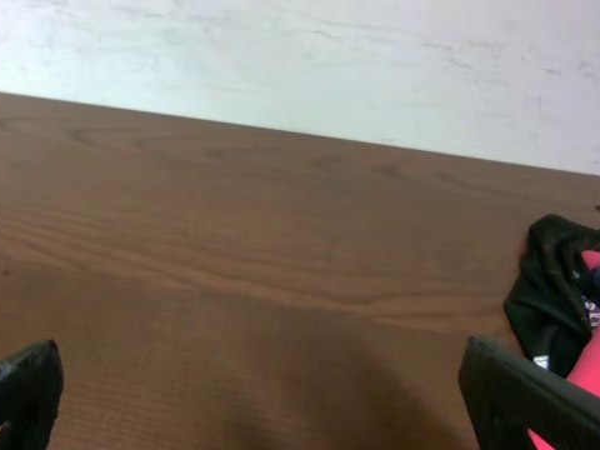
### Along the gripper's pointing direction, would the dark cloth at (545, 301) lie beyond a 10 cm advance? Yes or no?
yes

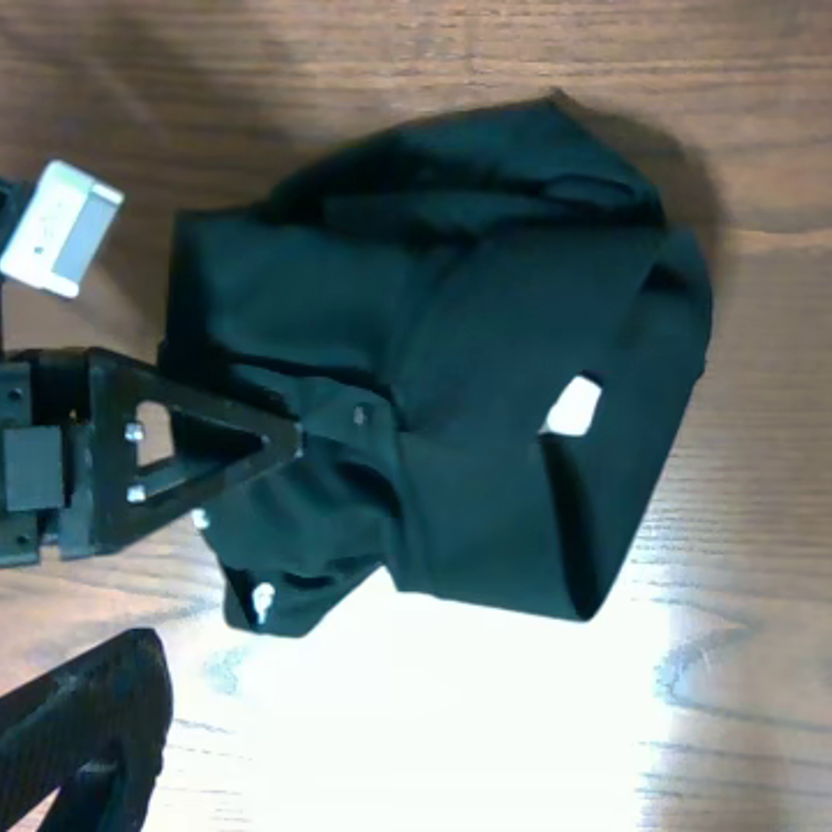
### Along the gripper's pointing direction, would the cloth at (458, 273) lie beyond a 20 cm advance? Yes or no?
yes

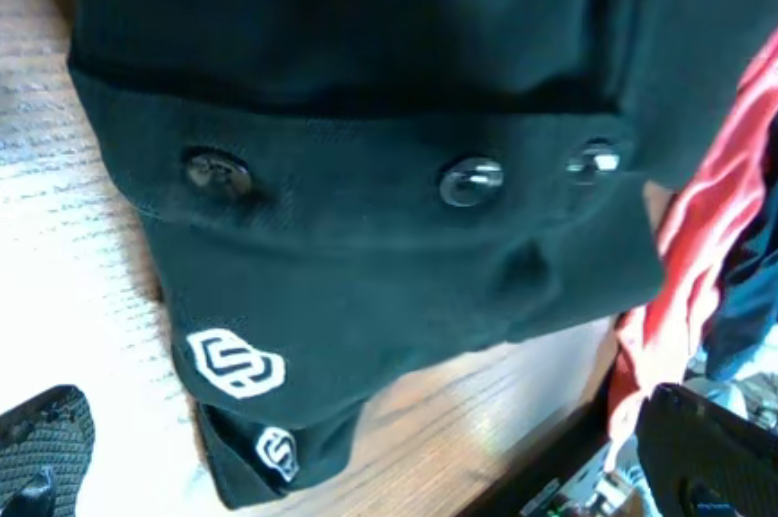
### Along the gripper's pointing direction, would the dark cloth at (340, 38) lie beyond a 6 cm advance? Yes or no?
no

